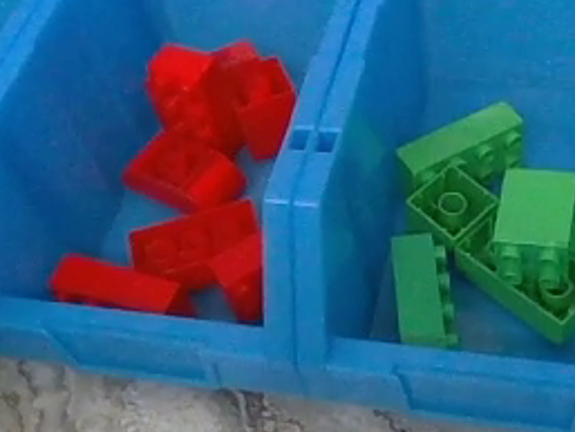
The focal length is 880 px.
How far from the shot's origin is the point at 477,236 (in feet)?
1.342

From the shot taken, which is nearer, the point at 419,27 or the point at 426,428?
the point at 426,428

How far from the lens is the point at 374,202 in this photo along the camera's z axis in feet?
1.308

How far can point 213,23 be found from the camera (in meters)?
0.513

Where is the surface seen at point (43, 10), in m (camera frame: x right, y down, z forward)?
(-0.112, -0.094, 0.428)

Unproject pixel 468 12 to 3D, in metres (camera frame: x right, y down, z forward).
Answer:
(0.095, -0.105, 0.460)

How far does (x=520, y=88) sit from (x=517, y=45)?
26 mm

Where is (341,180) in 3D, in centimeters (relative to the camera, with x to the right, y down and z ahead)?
(2.2, -1.3, 34.5)

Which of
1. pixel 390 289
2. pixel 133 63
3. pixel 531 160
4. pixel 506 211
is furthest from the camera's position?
pixel 133 63

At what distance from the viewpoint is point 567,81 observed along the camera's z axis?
0.469 meters

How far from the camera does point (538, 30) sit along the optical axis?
1.494ft

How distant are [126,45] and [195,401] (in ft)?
0.656

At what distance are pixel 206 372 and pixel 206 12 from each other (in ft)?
0.747

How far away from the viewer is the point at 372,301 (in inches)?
15.83

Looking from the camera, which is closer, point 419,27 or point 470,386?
point 470,386

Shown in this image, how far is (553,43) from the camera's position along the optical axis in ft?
1.500

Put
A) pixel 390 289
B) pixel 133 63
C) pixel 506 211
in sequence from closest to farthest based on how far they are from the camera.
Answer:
pixel 506 211 < pixel 390 289 < pixel 133 63

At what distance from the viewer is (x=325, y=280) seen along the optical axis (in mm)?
333

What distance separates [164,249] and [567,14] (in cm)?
23.5

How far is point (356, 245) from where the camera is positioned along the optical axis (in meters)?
0.373

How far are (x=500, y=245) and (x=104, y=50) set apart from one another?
0.231 m

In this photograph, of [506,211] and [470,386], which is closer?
[470,386]

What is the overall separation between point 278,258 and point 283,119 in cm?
15.4
